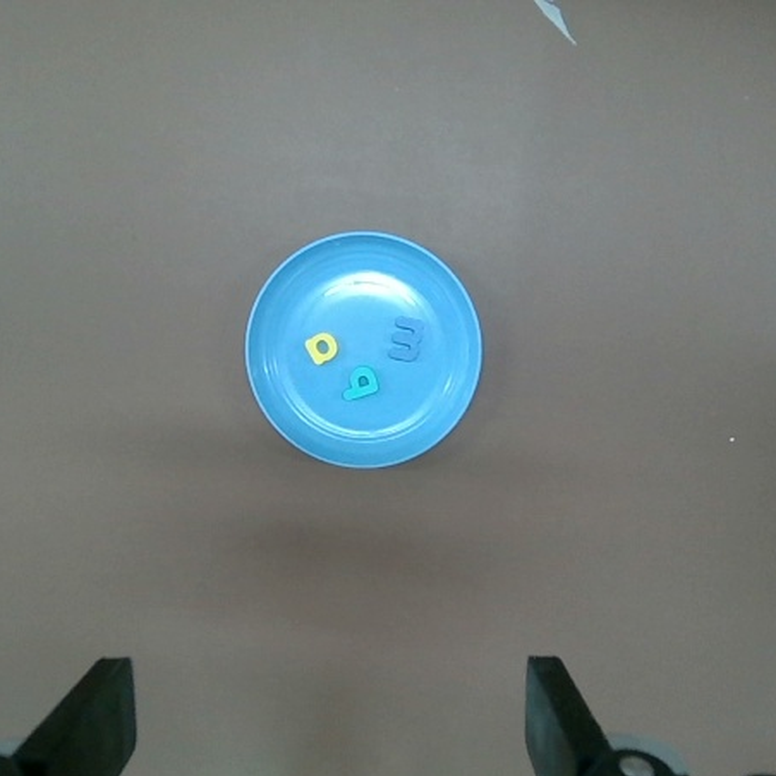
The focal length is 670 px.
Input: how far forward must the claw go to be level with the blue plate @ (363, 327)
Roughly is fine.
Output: 42 cm
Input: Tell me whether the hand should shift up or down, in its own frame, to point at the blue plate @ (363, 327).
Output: up
